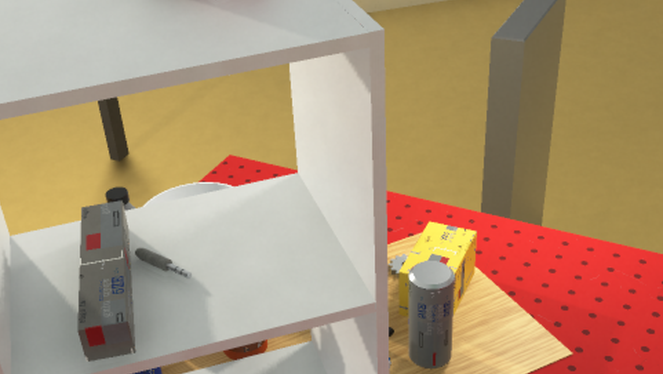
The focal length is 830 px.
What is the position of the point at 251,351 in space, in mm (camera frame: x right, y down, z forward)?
(-102, 210, 1058)

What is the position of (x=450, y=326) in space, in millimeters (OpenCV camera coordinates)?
(141, 167, 1013)

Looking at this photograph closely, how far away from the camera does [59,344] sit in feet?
2.343

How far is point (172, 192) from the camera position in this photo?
1.332 m

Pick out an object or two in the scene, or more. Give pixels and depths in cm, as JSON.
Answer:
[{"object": "plug", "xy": [160, 261], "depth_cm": 79.1}]

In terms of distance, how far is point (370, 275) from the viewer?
74.5cm

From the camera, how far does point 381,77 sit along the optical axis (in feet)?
2.069

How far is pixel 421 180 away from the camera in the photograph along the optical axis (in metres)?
2.927

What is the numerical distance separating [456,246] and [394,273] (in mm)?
114

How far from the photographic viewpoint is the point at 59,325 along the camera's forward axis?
736 mm

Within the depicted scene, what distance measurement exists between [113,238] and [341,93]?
0.262 meters

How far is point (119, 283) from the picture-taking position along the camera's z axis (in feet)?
2.374

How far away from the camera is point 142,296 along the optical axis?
0.766 m

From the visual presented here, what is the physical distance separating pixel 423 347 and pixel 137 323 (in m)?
0.410
